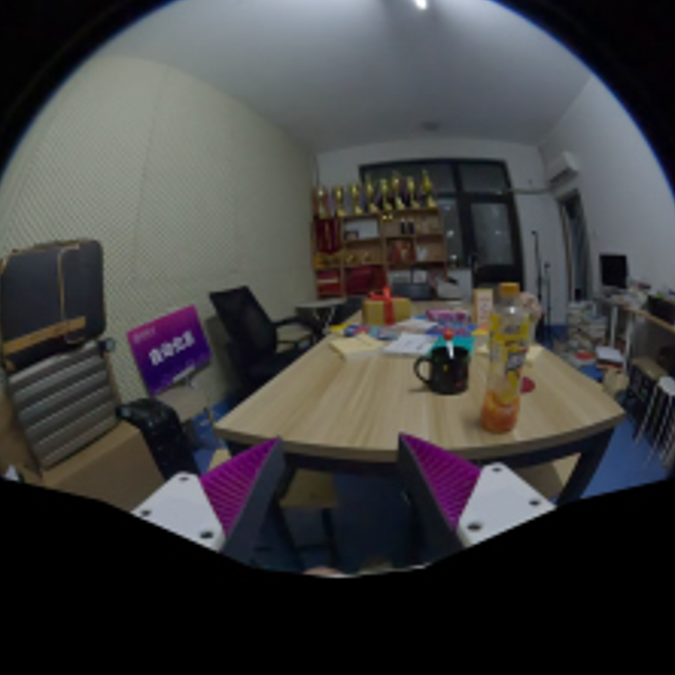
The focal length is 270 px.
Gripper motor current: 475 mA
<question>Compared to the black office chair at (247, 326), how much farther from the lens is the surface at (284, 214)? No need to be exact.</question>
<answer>about 97 cm</answer>
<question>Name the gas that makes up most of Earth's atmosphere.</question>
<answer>Nitrogen.</answer>
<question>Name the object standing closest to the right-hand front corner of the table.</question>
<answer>It is a bottle with an orange cap.</answer>
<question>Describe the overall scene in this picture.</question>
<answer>A wide-angle view shows a cluttered room with a large table in the middle, holding papers and various items. Shelves topped with a row of gold trophies stand at the back, and cases and a purple sign are on the left. Two gripper fingers with purple ridged pads reach in from the bottom.</answer>
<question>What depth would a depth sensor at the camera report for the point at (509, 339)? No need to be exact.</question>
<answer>about 32 cm</answer>
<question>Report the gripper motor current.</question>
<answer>The gripper motor current is 475 mA.</answer>
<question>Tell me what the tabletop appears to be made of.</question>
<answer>The tabletop appears to be made of wood or a wood-look laminate.</answer>
